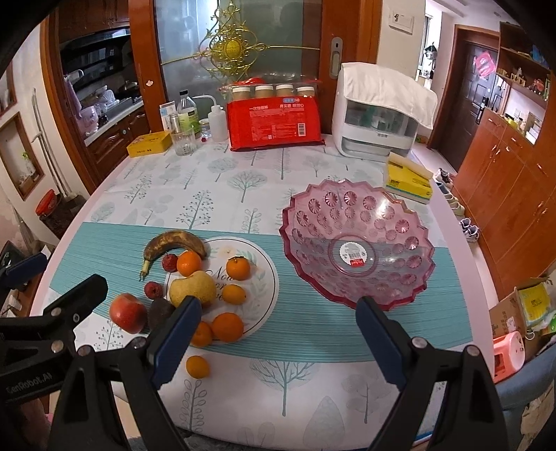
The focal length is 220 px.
> depth of the spot at (201, 145)
I need it in m.
0.685 m
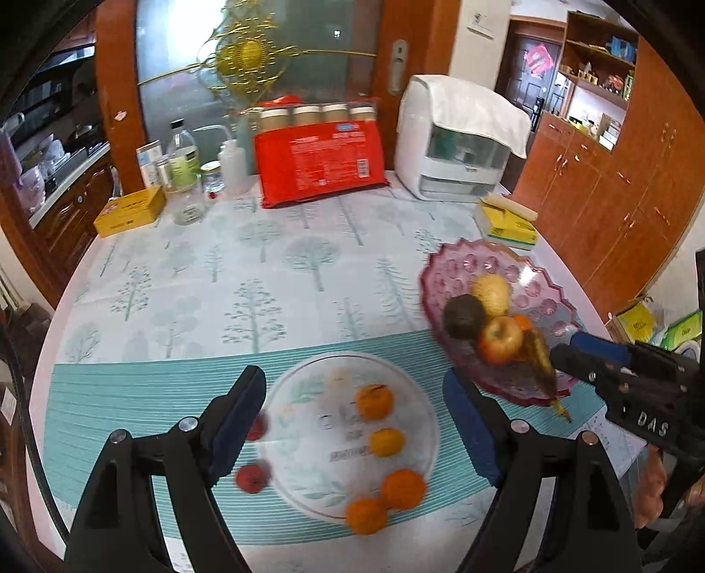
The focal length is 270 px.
> depth of the spot at (416, 120)
I need it in m.
0.464 m
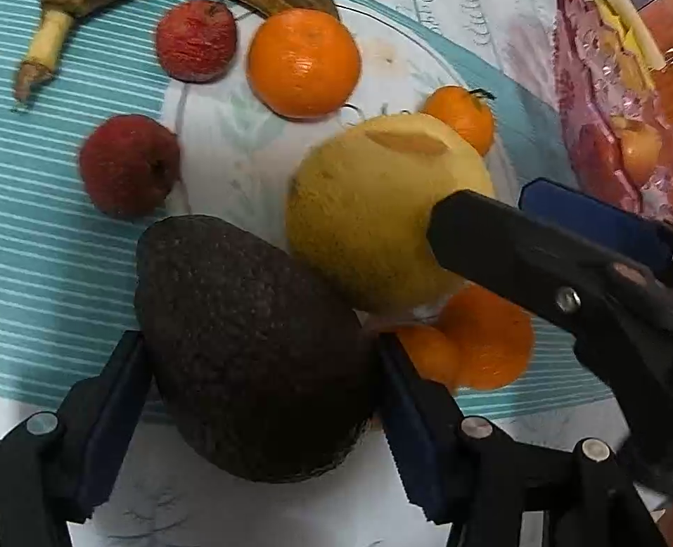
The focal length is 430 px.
> depth of the spot at (539, 207)
I need it in m.
0.145 m
